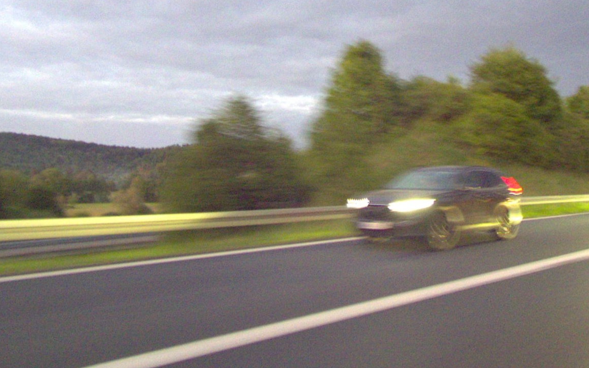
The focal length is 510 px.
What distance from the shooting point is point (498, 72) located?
127 ft

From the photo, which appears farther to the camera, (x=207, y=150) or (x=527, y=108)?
(x=527, y=108)

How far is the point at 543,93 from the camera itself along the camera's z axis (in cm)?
3787

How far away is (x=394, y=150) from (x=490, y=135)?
616cm

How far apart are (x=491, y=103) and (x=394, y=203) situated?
86.2ft

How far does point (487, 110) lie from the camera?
32.9m

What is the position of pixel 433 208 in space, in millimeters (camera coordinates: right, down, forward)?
(2604, 441, 9564)

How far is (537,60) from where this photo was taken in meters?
39.4

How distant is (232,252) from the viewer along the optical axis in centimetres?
935

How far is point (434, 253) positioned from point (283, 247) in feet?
9.27

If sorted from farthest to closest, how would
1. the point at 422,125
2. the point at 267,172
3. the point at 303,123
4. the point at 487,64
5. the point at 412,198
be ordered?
the point at 487,64 → the point at 422,125 → the point at 267,172 → the point at 303,123 → the point at 412,198

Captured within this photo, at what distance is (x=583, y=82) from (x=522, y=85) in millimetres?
23646

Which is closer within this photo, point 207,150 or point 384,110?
point 207,150

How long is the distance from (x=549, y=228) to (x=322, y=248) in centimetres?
775

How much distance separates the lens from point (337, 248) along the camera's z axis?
32.4ft

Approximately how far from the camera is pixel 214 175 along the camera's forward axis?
32.5 m

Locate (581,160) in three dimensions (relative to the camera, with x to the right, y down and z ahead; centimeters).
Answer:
(2260, -180, 4026)

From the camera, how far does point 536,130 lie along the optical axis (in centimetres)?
3603

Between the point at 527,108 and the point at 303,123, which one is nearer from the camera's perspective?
the point at 303,123

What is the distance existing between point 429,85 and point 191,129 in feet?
57.4

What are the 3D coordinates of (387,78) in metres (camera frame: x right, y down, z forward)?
(7.08, -7.71, 38.50)

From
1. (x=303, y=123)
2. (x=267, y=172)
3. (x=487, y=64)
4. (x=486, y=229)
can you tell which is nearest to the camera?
(x=486, y=229)

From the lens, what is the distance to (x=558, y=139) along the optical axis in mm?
37316
